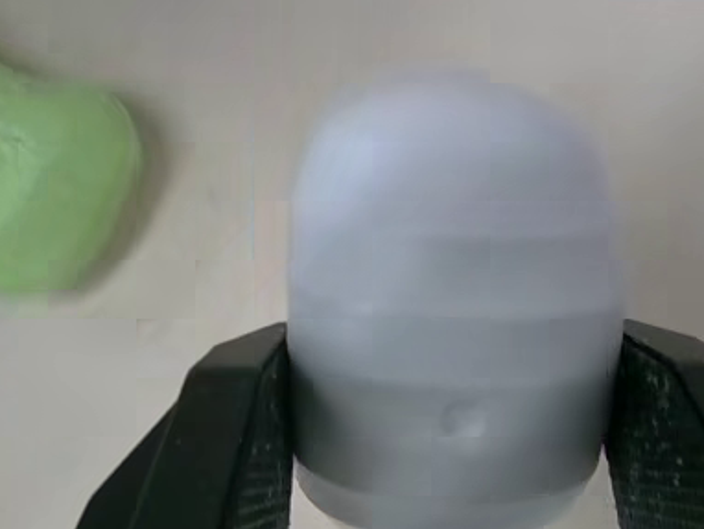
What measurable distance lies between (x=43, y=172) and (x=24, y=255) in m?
0.017

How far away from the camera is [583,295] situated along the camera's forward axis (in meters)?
0.078

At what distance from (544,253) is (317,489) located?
39 millimetres

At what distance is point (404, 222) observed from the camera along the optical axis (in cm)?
7.8

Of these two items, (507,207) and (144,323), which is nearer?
(507,207)

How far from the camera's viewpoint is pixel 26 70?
0.169 m

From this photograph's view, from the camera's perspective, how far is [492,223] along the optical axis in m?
0.077

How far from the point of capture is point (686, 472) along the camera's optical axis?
68 mm

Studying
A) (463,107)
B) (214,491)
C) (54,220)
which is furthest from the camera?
(54,220)

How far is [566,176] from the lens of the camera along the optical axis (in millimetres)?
94

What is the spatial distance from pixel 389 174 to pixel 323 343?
20 mm

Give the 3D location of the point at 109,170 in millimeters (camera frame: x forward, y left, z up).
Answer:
(152, 50, 19)

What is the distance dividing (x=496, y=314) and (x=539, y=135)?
0.032 metres

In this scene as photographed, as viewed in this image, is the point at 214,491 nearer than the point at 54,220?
Yes

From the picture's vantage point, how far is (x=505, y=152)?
8.2cm

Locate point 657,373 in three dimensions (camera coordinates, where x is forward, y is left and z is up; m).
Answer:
(0.076, -0.033, -0.012)

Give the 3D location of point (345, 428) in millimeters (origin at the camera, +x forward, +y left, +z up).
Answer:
(81, 1, -19)

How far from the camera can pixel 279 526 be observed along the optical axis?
0.077m

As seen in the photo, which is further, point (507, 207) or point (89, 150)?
point (89, 150)

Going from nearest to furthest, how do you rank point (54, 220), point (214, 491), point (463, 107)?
point (214, 491), point (463, 107), point (54, 220)

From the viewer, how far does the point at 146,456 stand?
0.222 ft

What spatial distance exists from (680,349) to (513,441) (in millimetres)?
21

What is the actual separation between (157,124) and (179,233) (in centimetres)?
2.5
